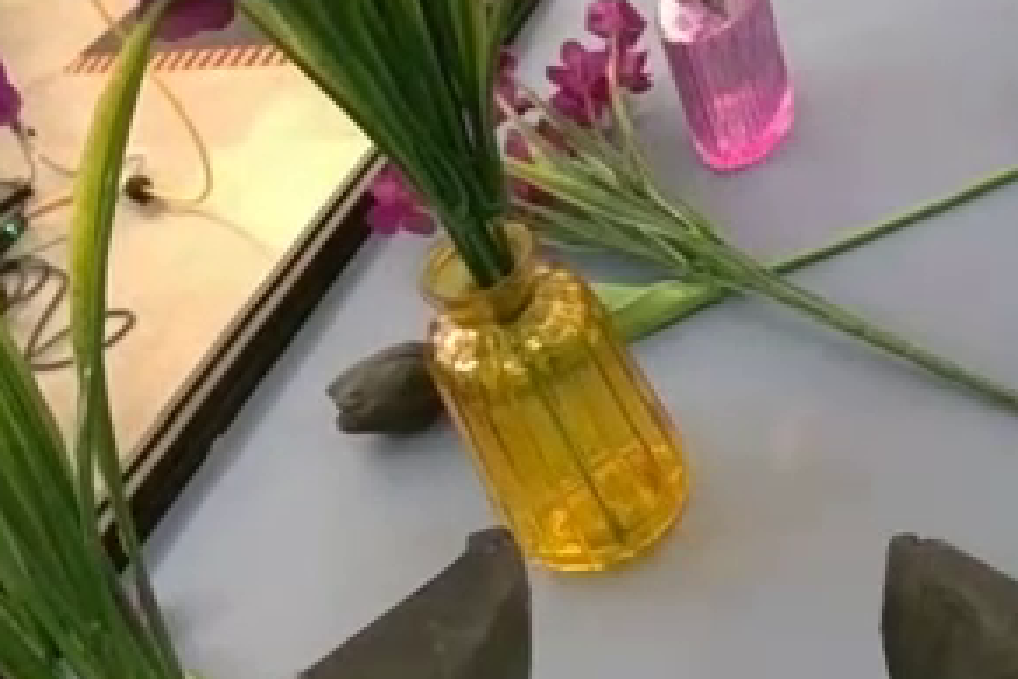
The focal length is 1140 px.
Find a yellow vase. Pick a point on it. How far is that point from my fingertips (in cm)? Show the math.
Where the fingertips would meet: pixel (713, 582), depth ≈ 11.0 cm
Yellow vase: pixel (554, 411), depth ≈ 33.3 cm
Ahead = object depth - fingertip depth = 33.3 - 11.0 = 22.3 cm
Right of the fingertips ≈ -2.6 cm
Down from the fingertips ≈ -1.1 cm
Distance = sqrt(ahead^2 + right^2 + down^2) = sqrt(22.3^2 + (-2.6)^2 + (-1.1)^2) = 22.5 cm
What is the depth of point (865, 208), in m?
0.448
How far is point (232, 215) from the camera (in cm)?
245.4
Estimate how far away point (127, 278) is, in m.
2.424
